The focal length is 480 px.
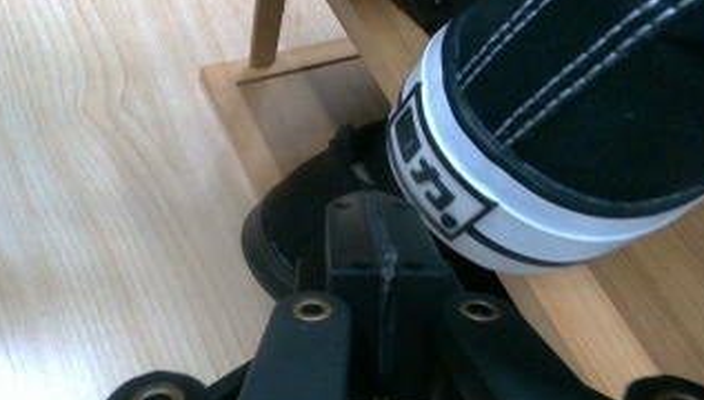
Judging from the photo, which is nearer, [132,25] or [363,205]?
[363,205]

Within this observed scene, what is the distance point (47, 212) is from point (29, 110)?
0.256ft

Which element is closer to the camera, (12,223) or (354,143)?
(354,143)

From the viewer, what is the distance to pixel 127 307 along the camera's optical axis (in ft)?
0.884

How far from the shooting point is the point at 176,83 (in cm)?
34.8

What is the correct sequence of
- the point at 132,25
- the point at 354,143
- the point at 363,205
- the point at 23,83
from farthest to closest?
the point at 132,25 > the point at 23,83 > the point at 354,143 > the point at 363,205

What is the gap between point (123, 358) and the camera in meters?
0.257

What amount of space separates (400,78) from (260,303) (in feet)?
0.625

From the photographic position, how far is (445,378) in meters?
0.078

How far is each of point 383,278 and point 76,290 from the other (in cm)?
24.9

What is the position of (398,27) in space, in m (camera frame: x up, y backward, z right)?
(0.055, -0.158, 0.015)

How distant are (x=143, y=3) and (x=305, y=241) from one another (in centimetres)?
26.2

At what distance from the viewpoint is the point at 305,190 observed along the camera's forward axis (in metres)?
0.236

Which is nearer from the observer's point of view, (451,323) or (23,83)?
(451,323)

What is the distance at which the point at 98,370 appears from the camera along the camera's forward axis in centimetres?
25.0

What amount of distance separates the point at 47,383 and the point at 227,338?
0.317 feet

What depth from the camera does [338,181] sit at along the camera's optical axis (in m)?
0.214

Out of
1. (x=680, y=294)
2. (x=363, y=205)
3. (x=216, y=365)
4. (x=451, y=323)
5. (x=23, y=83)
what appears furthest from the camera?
(x=23, y=83)

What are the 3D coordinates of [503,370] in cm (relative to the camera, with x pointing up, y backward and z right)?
(-2.2, -6.2, 1.9)

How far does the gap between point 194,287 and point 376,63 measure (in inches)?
7.61

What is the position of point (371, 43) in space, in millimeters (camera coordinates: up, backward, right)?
(49, -154, 6)

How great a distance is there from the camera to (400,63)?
0.496ft

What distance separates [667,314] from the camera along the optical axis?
0.446 feet
